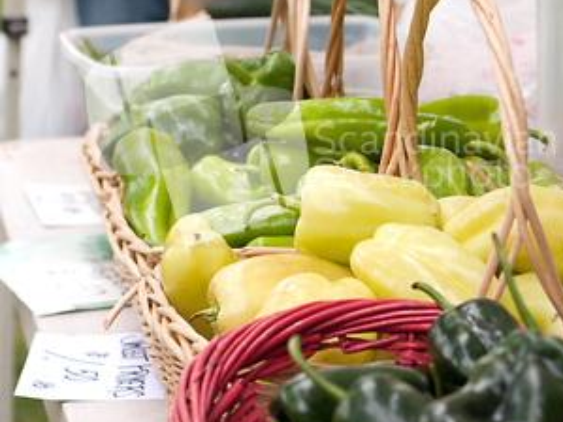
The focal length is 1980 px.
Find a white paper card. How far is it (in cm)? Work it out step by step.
Pixel: (89, 368)
Opposite edges: (23, 368), (153, 370)
Apparent size = sqrt((153 - 23)**2 + (370 - 368)**2) = 130 px
Real size ~ 10.6 cm
Depth = focal length * real size / apparent size = 1980 * 10.6 / 130 = 161.4 cm
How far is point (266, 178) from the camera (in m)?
1.67
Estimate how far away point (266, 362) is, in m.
1.35
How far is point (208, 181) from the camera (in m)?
1.69
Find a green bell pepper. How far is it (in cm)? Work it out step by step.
Pixel: (330, 125)
Opposite edges: (251, 121), (386, 127)
Apparent size = sqrt((386 - 251)**2 + (127 - 121)**2) = 135 px
Real size ~ 11.9 cm
Depth = focal length * real size / apparent size = 1980 * 11.9 / 135 = 174.5 cm
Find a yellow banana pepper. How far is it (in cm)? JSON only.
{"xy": [550, 215], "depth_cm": 147.9}
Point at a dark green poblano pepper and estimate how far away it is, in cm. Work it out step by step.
Pixel: (321, 402)
Opposite edges: (270, 411), (418, 368)
Apparent size = sqrt((418 - 270)**2 + (411 - 368)**2) = 154 px
Real size ~ 9.7 cm
Depth = focal length * real size / apparent size = 1980 * 9.7 / 154 = 124.7 cm
